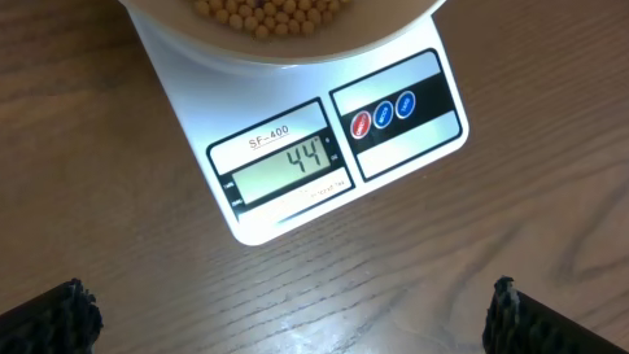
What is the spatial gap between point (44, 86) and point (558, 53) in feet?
1.036

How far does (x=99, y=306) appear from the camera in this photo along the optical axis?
23.1 cm

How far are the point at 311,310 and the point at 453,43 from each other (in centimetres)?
18.7

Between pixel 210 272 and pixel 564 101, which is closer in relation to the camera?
pixel 210 272

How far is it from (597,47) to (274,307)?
0.272 m

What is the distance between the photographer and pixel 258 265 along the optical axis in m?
0.249

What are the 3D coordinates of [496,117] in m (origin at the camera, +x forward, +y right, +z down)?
(0.274, 0.116, -0.039)

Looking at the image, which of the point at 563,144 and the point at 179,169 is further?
the point at 563,144

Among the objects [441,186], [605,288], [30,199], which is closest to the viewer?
[30,199]

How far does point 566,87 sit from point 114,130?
285mm

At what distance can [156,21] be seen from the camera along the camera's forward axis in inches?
5.23

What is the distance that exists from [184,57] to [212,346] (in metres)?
0.164

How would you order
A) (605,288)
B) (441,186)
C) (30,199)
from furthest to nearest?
(605,288) > (441,186) > (30,199)

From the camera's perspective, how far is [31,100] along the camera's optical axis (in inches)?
8.66

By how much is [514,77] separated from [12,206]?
1.015ft

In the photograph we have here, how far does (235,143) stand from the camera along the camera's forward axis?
0.731 ft

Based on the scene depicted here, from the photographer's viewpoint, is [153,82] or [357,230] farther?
[357,230]

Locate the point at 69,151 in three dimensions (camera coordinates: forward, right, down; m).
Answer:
(0.225, -0.136, -0.014)

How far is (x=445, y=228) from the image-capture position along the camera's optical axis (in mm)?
271

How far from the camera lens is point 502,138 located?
0.904 feet

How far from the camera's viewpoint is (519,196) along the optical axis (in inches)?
11.02

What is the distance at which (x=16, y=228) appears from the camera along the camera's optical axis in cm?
22.1

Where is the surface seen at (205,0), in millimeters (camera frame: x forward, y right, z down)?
(194, -52, -83)
